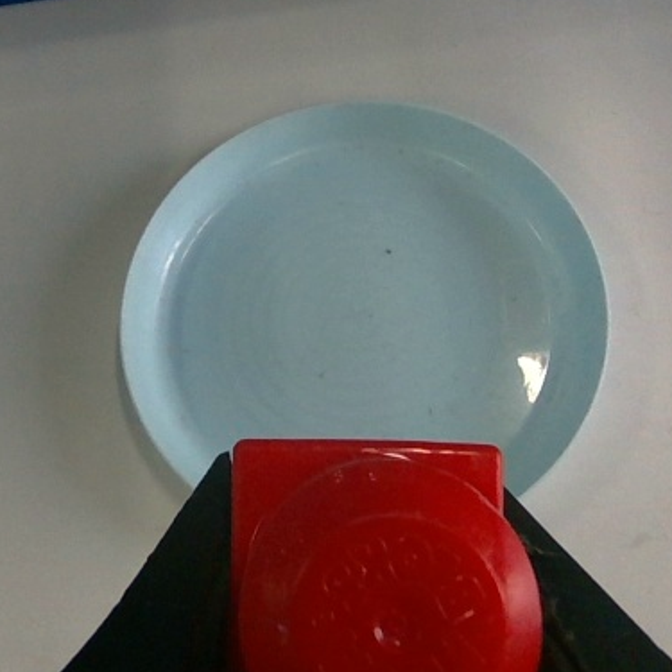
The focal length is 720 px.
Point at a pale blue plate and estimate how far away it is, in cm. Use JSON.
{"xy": [366, 271], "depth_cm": 29.5}
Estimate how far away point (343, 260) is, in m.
0.298
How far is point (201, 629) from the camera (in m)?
0.069
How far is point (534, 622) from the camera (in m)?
0.064
